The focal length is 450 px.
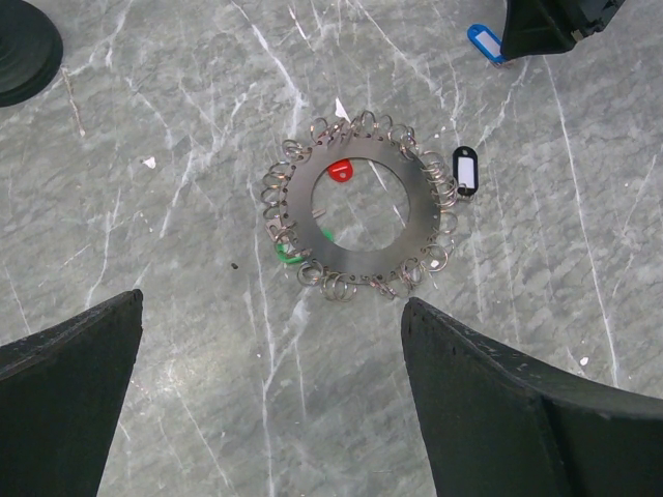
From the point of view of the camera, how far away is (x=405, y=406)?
0.352 m

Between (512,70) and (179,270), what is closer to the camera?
(179,270)

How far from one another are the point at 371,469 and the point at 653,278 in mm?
295

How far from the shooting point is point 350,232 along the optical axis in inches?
15.16

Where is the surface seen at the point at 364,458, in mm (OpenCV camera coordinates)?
(24, 158, 337)

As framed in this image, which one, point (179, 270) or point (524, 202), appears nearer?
point (179, 270)

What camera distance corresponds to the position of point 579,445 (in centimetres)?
6.1

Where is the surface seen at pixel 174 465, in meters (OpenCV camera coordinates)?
(-0.115, 0.159, 0.316)

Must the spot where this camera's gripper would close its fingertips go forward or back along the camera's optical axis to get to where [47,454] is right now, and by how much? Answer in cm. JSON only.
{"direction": "back", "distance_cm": 6.2}

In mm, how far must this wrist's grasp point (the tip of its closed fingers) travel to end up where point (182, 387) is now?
224

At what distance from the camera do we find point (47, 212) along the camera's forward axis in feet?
1.156

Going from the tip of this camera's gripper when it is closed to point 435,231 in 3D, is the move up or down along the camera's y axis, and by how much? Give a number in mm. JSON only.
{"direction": "up", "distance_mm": 33}

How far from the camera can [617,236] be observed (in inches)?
16.51

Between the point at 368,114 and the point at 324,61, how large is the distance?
0.069 metres

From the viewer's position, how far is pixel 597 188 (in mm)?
430

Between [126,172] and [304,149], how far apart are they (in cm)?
15.5

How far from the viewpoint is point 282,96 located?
413 mm

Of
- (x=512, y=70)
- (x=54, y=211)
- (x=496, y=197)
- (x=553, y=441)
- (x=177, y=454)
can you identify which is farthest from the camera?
(x=512, y=70)

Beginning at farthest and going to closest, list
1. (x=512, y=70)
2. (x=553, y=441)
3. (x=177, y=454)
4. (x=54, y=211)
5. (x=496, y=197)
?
(x=512, y=70) > (x=496, y=197) > (x=54, y=211) > (x=177, y=454) > (x=553, y=441)

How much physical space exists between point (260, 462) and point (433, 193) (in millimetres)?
261

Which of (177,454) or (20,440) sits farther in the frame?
(177,454)

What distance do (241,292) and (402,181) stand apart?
170 mm

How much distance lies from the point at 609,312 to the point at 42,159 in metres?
0.502

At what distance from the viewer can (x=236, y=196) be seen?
14.95 inches

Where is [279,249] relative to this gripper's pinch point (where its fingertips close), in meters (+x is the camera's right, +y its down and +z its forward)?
(-0.024, -0.018, 0.222)

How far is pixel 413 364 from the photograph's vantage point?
13.8 cm

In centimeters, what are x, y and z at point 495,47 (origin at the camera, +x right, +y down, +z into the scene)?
(16.0, -19.8, 45.5)
